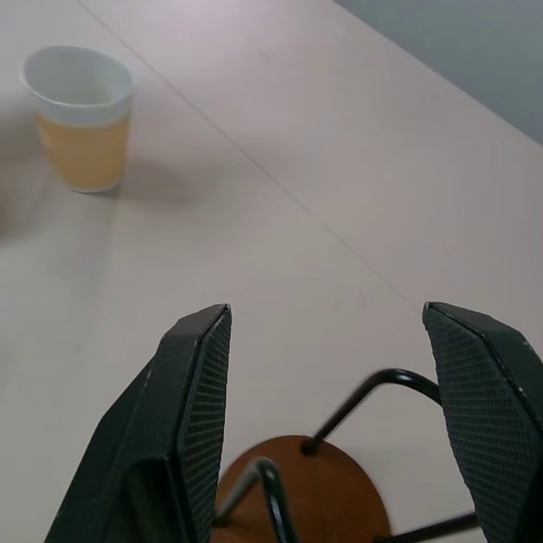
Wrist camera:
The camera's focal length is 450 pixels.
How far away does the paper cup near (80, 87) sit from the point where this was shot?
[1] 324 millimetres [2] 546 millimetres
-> 1
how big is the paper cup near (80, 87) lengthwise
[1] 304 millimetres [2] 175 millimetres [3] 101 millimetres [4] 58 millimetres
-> 3
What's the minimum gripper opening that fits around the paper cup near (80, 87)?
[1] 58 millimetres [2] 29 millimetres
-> 1
